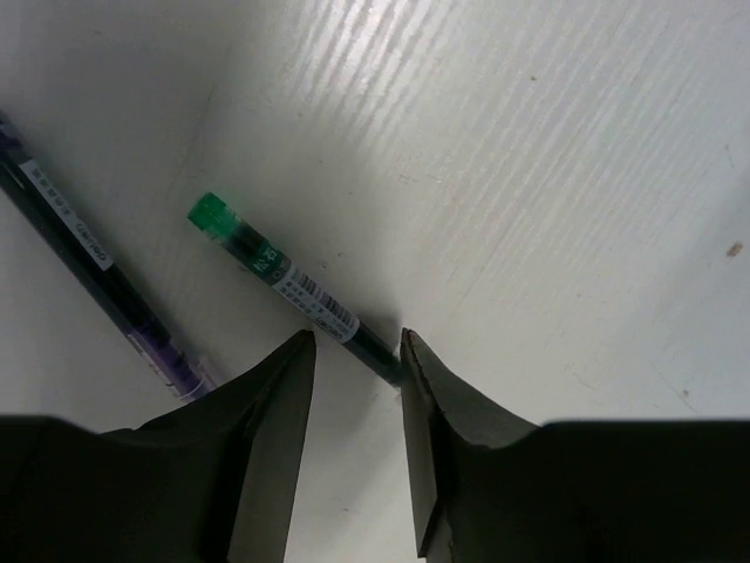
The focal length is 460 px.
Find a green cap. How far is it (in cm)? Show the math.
Location: (215, 216)
Opposite edges: (198, 202), (230, 234)
Span in the image = sqrt((230 - 198)^2 + (234 - 202)^2) = 45 px
Actual span ≈ 1.2 cm
Depth = focal length * actual span / span in the image = 460 * 1.2 / 45 = 12.3 cm
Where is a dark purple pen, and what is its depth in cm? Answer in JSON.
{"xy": [95, 276], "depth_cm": 11.8}
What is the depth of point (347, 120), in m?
0.121
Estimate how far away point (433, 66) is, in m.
0.119
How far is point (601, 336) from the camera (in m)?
0.179
